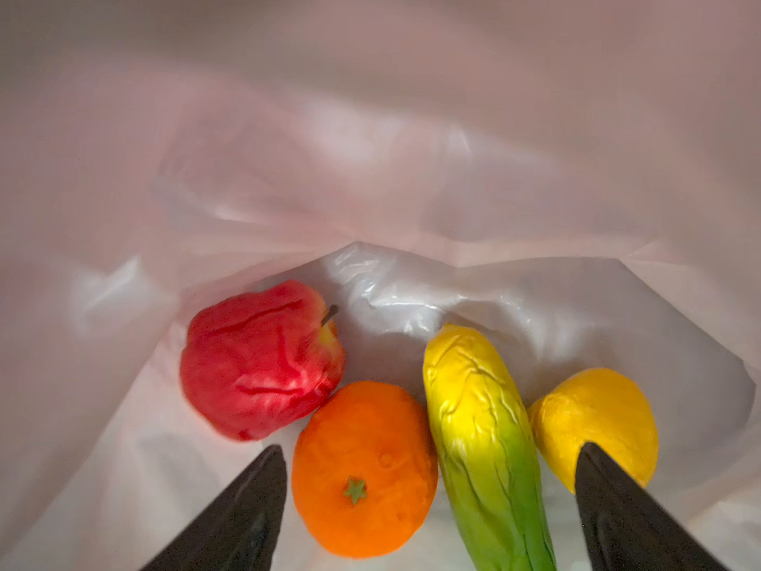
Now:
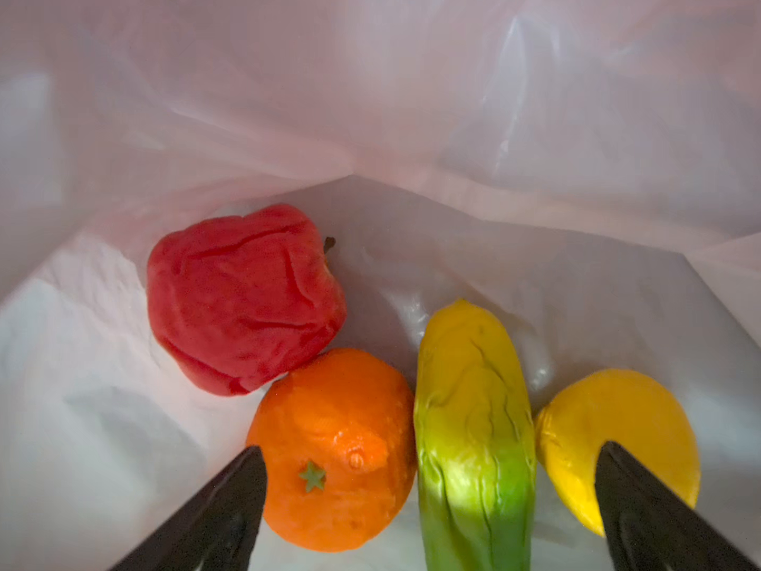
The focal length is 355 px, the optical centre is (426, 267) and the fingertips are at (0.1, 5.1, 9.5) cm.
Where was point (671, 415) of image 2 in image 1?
[633, 404]
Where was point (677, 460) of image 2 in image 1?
[640, 442]
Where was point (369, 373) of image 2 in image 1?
[383, 397]
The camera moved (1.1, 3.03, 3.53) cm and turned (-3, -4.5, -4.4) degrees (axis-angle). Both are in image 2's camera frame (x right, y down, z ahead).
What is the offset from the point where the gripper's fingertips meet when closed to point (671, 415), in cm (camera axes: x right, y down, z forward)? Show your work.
Same point in image 1: (633, 404)
Lens distortion: small, but non-square pixels can throw off triangulation
Estimated depth ≈ 12.6 cm
Right of the camera ≈ 8.7 cm
Down from the camera ≈ 4.9 cm
From the fingertips = (right, down, depth) - fingertips = (8.7, 4.9, 12.6) - (0.1, 5.1, 9.5) = (8.6, -0.2, 3.1) cm
Would closing now pinch that exact spot? no
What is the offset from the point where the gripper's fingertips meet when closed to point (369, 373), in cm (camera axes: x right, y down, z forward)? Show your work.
Same point in image 1: (383, 397)
Lens distortion: small, but non-square pixels can throw off triangulation
Estimated depth ≈ 13.6 cm
Right of the camera ≈ -2.2 cm
Down from the camera ≈ 3.8 cm
From the fingertips = (right, down, depth) - fingertips = (-2.2, 3.8, 13.6) - (0.1, 5.1, 9.5) = (-2.3, -1.3, 4.1) cm
Would closing now pinch that exact spot? no
